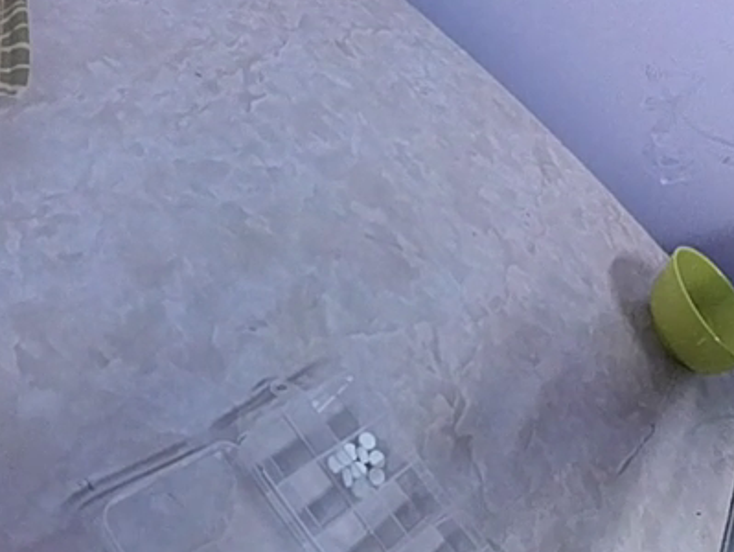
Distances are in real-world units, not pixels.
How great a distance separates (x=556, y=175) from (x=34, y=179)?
438mm

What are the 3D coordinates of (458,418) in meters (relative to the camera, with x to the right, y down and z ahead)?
(0.048, 0.073, 0.328)

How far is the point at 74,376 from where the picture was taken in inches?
9.36

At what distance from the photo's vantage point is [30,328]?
0.786ft

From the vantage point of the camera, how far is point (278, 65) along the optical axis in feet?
1.469

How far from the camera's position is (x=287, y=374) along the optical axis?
29.2 centimetres

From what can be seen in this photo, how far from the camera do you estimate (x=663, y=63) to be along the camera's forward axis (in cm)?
60.8

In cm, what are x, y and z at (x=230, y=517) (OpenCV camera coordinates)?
(-5.3, 9.3, 23.6)

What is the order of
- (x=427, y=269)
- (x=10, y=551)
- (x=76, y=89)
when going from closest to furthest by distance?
(x=10, y=551)
(x=76, y=89)
(x=427, y=269)

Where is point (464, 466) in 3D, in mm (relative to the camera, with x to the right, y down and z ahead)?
(49, 94, 311)

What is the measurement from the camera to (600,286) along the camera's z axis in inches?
19.33

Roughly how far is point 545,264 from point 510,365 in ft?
0.384

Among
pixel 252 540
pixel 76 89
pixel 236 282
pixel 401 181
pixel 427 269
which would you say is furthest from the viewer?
pixel 401 181

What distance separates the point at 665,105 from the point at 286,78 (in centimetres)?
41.6

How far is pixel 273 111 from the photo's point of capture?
1.348ft

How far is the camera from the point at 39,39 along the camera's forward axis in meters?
0.345

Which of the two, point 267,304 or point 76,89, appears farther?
point 76,89

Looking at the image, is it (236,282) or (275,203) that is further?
(275,203)

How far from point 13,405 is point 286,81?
29.7cm

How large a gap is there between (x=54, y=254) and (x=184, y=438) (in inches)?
4.02

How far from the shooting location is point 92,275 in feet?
0.887

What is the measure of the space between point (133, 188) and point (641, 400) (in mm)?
357

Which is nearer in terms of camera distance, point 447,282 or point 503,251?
point 447,282
